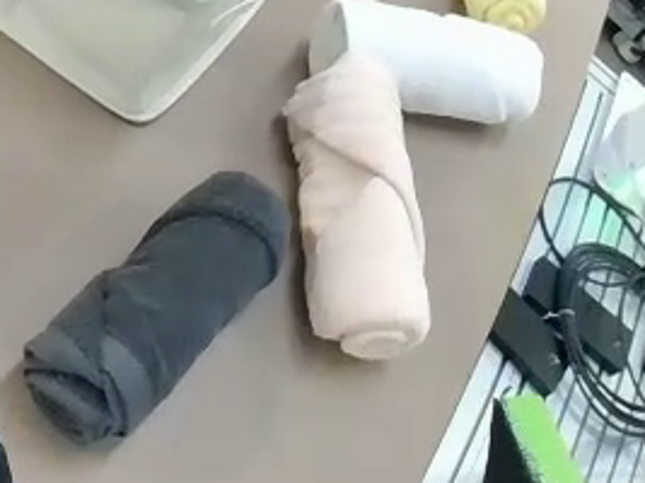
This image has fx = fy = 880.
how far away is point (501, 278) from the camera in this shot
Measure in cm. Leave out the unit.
73.6
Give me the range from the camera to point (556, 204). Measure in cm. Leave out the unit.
103.6
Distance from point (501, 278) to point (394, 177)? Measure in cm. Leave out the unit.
17.3
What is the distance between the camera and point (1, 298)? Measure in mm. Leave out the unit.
529
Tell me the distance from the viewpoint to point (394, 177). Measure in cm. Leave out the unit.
61.9
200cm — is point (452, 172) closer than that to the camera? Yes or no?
yes
